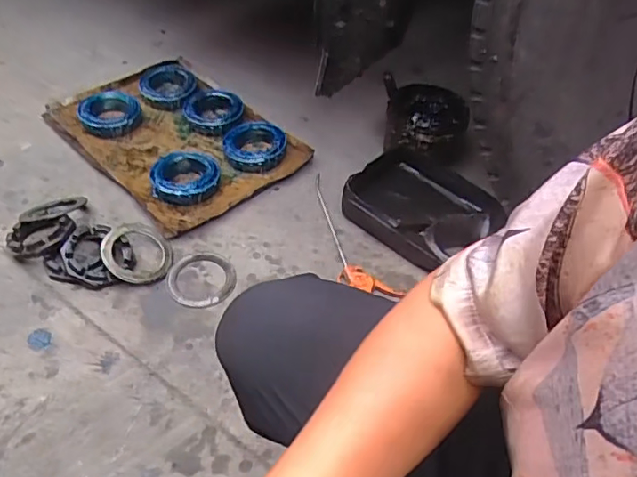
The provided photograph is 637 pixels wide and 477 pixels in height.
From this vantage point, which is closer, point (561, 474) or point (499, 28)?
point (561, 474)

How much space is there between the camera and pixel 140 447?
0.788 metres

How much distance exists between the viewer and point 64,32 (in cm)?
149.4

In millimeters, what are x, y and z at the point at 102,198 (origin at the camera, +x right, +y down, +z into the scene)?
(-440, -81, 1116)

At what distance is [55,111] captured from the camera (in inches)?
50.88

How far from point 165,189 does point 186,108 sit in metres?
0.280

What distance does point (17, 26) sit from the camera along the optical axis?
155.3 cm

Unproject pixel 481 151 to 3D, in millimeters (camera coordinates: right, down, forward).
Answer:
(278, -148, 930)

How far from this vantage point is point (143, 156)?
48.36 inches

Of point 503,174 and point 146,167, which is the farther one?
point 146,167

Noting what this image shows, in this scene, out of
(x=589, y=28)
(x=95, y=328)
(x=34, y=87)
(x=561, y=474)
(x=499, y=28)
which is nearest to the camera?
(x=561, y=474)

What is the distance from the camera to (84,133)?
48.85 inches

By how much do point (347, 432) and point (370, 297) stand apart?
263 millimetres

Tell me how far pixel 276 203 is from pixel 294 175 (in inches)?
3.61

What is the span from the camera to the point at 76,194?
1123 mm

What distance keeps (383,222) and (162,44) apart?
3.018 feet

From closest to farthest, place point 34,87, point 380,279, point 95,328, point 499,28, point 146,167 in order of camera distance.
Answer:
point 499,28 → point 95,328 → point 380,279 → point 146,167 → point 34,87

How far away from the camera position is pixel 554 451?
0.249 metres

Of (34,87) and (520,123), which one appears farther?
(34,87)

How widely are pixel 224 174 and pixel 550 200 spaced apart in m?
0.951

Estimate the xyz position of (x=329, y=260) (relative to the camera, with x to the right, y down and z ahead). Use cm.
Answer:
(2.1, 4.2, 104.6)

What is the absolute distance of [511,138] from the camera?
84.6 centimetres

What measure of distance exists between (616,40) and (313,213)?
61.7cm
